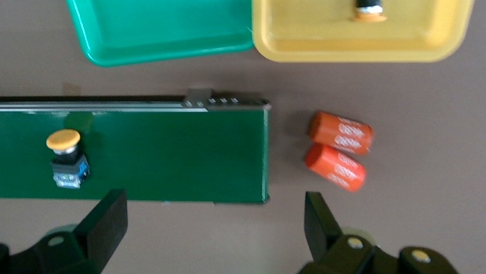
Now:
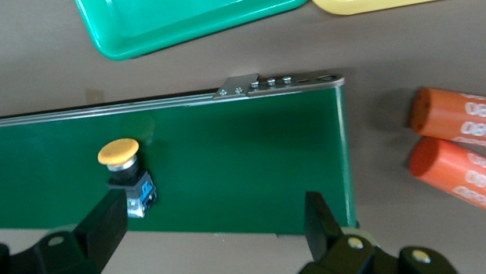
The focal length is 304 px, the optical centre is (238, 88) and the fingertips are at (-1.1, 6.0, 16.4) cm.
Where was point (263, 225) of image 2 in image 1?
[202, 196]
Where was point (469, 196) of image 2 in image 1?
[336, 180]
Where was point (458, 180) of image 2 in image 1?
[331, 170]
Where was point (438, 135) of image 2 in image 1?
[323, 142]
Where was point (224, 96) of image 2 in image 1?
[190, 108]
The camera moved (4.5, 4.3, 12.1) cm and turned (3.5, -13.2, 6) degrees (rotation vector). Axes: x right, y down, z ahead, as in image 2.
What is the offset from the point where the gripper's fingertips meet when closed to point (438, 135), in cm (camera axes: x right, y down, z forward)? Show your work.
In image 1: (323, 142)
Lens distortion: small, but the parallax is too slight for a reliable depth
Depth by eye: about 27.3 cm
Right of the camera: about 18.1 cm
Down from the camera: about 4.3 cm
From the fingertips = (right, down, depth) - fingertips = (18.1, 4.3, 27.3) - (-1.1, 6.0, 16.4) = (19.2, -1.7, 10.9) cm
Between the fingers? no
